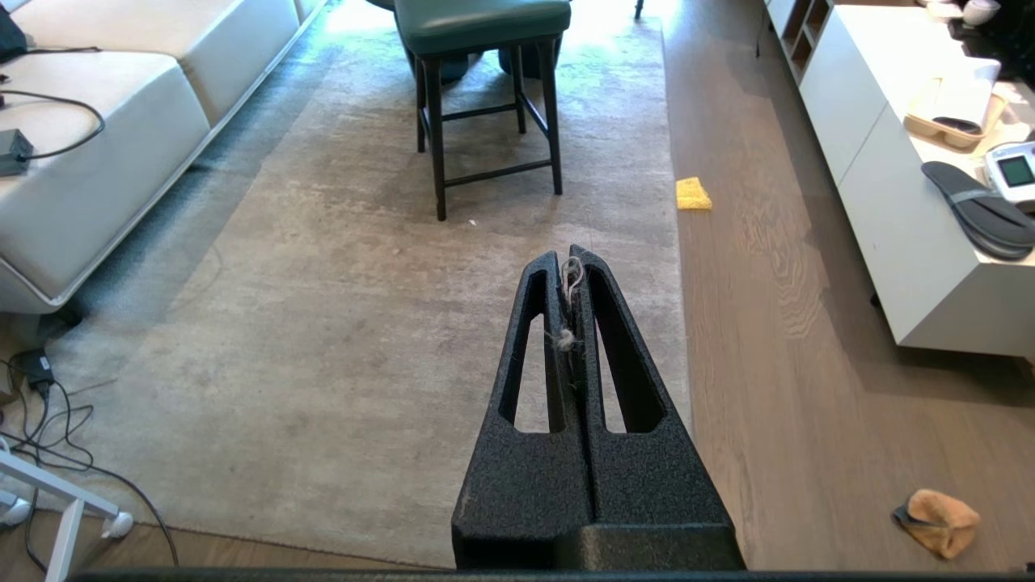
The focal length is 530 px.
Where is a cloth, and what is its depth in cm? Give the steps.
Position in the image: (939, 522)
Opposite edges: (919, 543), (956, 498)
Size in pixels = sqrt((956 - 919)**2 + (543 - 498)**2) = 58 px
Actual size ~ 11.6 cm
Distance from the camera = focal length * actual size / size in pixels = 530 * 11.6 / 58 = 106.0 cm
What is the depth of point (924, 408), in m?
1.257
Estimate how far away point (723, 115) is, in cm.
206.7
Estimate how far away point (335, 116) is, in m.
2.078
